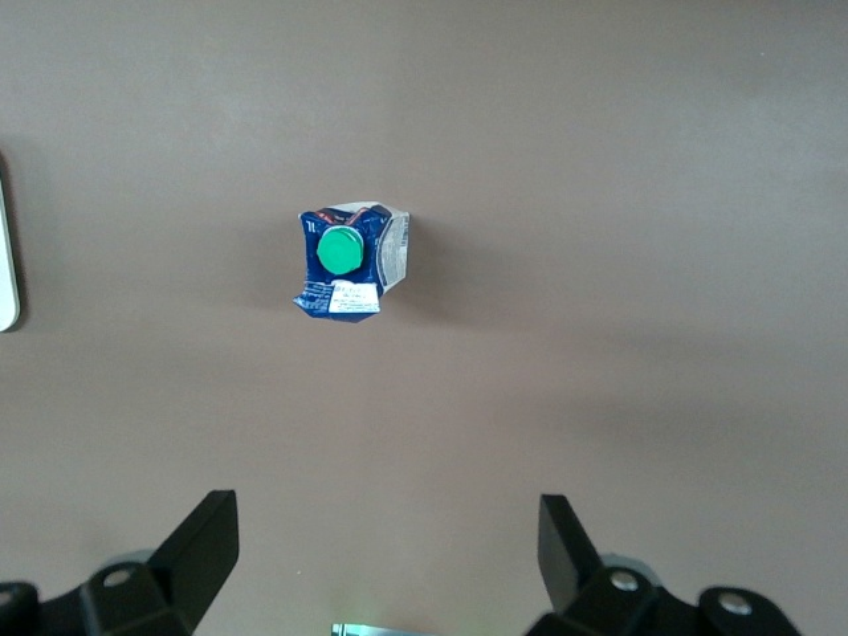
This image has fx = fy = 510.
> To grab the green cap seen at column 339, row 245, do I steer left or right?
left
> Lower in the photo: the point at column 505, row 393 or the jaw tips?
the jaw tips
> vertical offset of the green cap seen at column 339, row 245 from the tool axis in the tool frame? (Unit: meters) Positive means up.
0.088
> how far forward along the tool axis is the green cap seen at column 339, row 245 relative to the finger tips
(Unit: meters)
0.206
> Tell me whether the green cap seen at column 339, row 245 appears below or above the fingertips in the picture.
above
